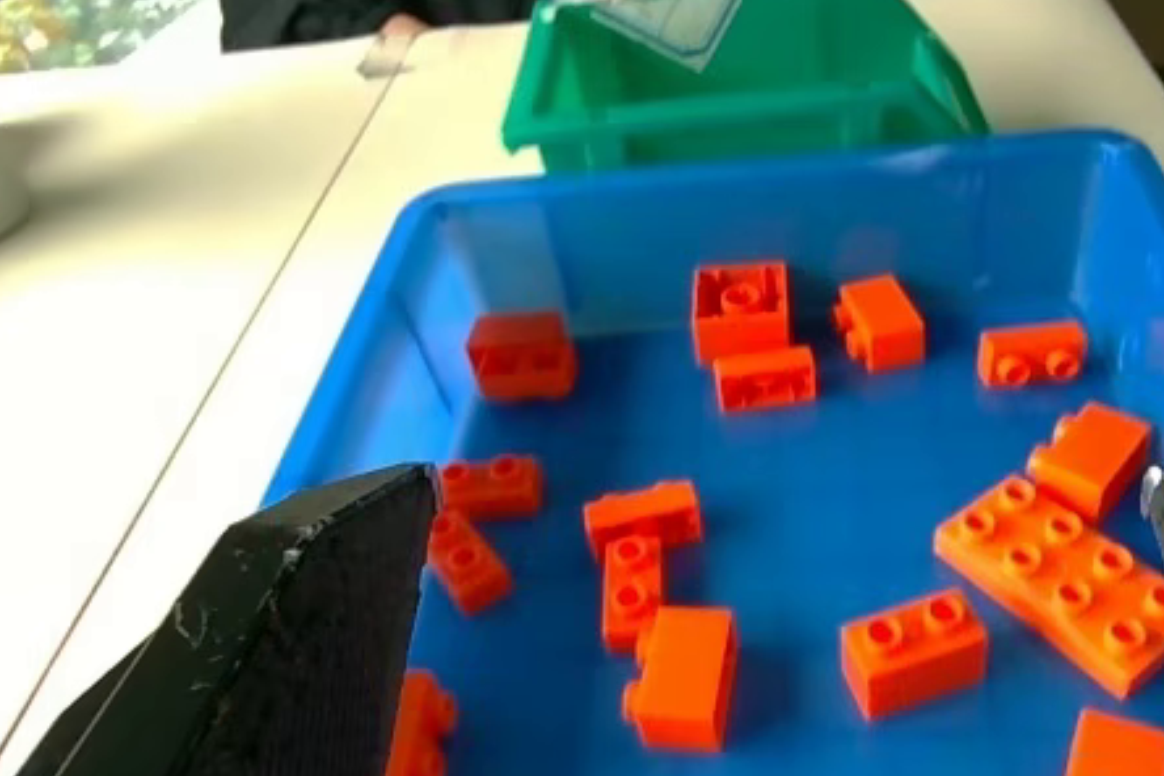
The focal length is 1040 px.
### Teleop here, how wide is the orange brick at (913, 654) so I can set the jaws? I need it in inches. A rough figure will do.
1 inch

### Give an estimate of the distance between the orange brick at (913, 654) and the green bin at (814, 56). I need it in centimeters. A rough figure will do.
29 centimeters

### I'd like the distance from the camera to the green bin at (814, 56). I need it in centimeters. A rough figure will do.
43 centimeters

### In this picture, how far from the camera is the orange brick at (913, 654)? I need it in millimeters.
232 millimeters

